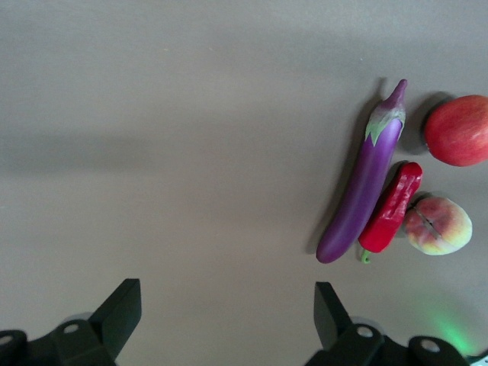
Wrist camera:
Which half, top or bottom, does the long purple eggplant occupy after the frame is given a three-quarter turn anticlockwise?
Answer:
bottom
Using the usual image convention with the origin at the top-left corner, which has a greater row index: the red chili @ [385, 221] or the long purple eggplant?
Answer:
the red chili
